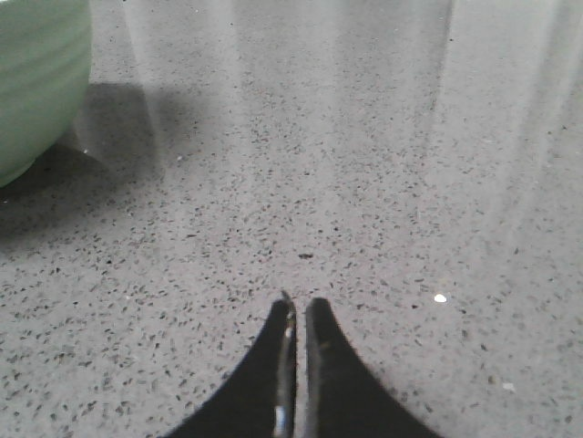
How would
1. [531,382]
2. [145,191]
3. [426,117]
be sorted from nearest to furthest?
[531,382] < [145,191] < [426,117]

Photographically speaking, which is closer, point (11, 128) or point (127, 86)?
point (11, 128)

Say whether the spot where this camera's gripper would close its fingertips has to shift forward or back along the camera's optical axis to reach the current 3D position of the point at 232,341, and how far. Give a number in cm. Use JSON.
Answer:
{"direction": "forward", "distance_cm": 4.1}

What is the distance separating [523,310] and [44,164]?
254 mm

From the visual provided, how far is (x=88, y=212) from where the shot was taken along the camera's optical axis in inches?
8.72

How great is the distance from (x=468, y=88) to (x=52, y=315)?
298 millimetres

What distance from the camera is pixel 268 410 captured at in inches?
2.71

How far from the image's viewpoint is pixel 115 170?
9.94 inches

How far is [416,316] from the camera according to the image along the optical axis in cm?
16.5

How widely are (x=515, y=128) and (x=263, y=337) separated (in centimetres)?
24.7

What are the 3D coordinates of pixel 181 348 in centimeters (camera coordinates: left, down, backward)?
(4.0, 4.8, -15.7)

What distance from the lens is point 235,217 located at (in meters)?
0.21

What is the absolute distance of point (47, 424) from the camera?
136 mm

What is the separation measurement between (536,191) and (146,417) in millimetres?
201

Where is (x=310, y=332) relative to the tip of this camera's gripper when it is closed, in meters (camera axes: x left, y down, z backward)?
(-0.003, -0.006, 0.023)

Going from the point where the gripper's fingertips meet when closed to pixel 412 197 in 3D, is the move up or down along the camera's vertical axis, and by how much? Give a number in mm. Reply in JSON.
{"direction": "up", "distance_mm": 38}

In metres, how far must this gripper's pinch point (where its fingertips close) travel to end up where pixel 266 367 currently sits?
0.04

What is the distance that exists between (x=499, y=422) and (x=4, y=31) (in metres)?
0.22

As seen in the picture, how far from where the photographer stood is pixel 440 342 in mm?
156

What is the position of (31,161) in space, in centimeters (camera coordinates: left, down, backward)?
(14.8, -2.7, -25.2)

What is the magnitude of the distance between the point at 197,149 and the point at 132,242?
8.5 cm

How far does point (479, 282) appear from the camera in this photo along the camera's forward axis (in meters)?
0.18

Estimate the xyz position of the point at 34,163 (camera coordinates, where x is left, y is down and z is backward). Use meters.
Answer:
(0.151, -0.026, -0.260)

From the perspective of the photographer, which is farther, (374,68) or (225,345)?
(374,68)

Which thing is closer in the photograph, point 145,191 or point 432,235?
point 432,235

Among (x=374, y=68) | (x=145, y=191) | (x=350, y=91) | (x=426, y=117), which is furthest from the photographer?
(x=374, y=68)

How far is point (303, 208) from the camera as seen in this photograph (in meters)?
0.22
